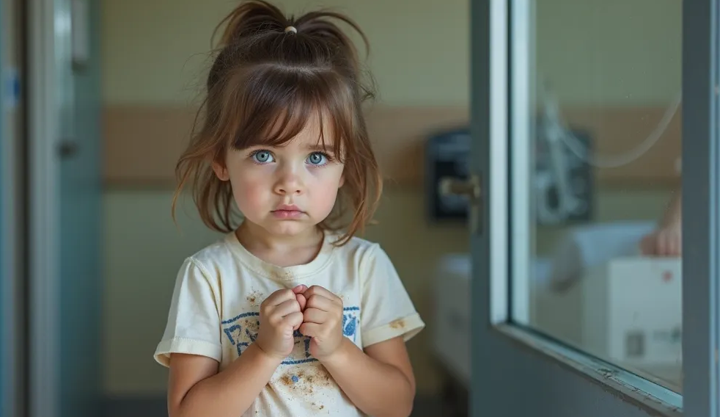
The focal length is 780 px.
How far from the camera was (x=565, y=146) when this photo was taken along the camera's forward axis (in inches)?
95.0

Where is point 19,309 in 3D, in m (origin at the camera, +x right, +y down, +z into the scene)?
(-0.96, 0.28, 2.21)

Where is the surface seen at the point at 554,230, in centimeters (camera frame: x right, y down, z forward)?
(54, 6, 217)

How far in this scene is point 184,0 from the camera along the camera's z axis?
142 centimetres

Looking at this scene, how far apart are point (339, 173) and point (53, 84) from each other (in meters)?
1.56

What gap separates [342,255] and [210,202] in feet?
0.66

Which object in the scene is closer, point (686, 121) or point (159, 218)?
point (686, 121)

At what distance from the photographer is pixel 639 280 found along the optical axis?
1.68 metres

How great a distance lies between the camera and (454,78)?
274cm

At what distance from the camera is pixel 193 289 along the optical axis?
0.89 meters

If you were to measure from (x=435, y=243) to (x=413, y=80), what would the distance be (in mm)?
581

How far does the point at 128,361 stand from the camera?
2.30 meters

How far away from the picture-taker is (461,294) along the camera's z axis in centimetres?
227

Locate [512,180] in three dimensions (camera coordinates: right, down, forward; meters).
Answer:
(0.25, -0.05, 1.29)

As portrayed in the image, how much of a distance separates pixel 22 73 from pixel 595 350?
66.5 inches

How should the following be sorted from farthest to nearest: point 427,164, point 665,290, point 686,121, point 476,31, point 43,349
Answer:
point 427,164
point 43,349
point 665,290
point 476,31
point 686,121

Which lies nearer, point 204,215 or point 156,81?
point 204,215

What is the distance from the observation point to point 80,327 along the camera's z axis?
8.01 feet

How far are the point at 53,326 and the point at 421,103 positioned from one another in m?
1.40

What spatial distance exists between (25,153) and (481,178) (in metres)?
1.44

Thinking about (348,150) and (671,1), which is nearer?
(348,150)

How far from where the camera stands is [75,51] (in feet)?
7.86

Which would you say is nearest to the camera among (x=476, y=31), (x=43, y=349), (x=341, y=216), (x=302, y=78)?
(x=302, y=78)
